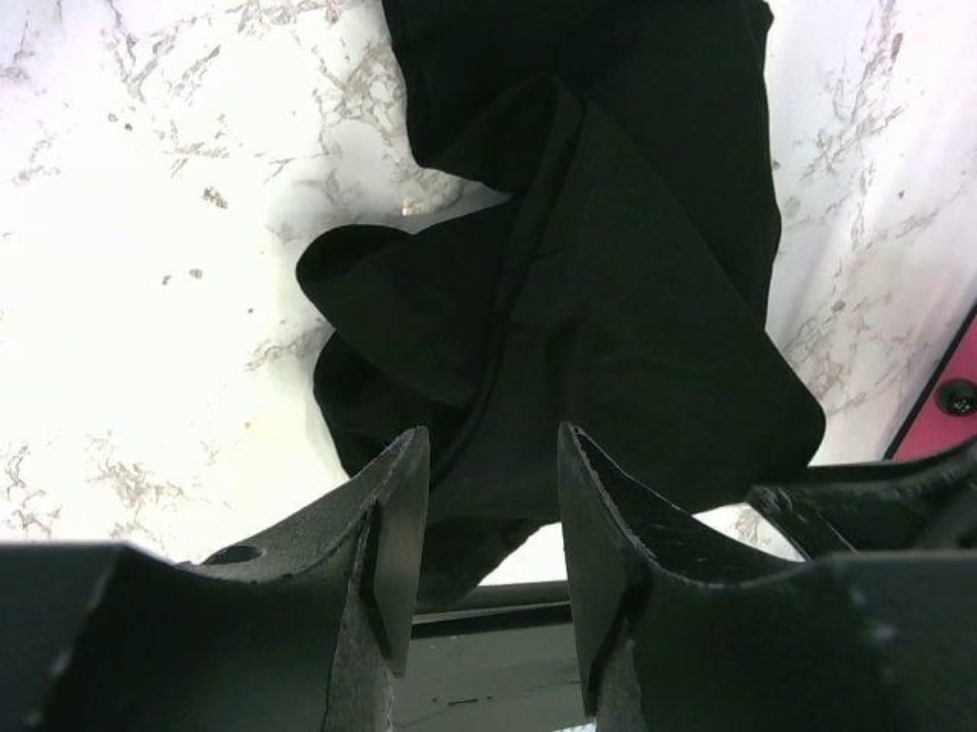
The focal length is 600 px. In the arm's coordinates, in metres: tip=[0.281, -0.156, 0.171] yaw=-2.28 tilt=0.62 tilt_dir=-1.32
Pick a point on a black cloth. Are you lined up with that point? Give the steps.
Black cloth: at (596, 301)
Going straight down, the gripper lands at: (386, 316)
Offset right in the picture ≈ 0.092 m
Offset up in the picture ≈ 0.001 m
Picture right, in the arm's axes = (cos(yaw), sin(yaw)) = (cos(-2.28), sin(-2.28)) = (-0.651, -0.759)
Picture up, in the arm's axes = (-sin(yaw), cos(yaw)) = (0.759, -0.651)
Move = offset right × picture right + offset up × picture up = 0.092 × (-0.651, -0.759) + 0.001 × (0.759, -0.651) = (-0.059, -0.070) m
New position = tip + move = (0.281, -0.156) + (-0.059, -0.070) = (0.222, -0.226) m
Distance to move = √((-0.059)² + (-0.070)²) = 0.092 m
Lined up (within 0.02 m)? 0.092 ≥ 0.02, so no
